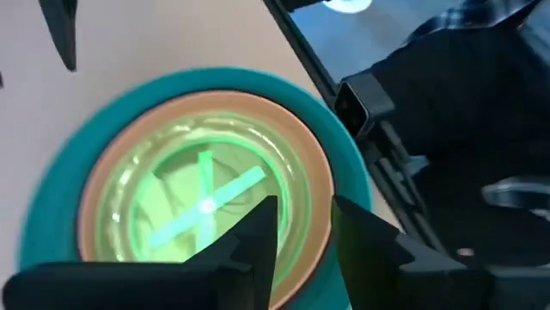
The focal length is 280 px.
[request] Find the gripper-frame vertical offset from the pointing axis to the large teal plate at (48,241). (Unit: inches) Round it. Say it as you would aloud.
[reply] three inches down
[request] find the forward offset of the large teal plate from the fingertips along the tool axis
(Unit: inches) Round it. Say it as you would aloud.
[reply] three inches
[request] Am I to the right of the large teal plate, meaning I should slide left?
[reply] yes
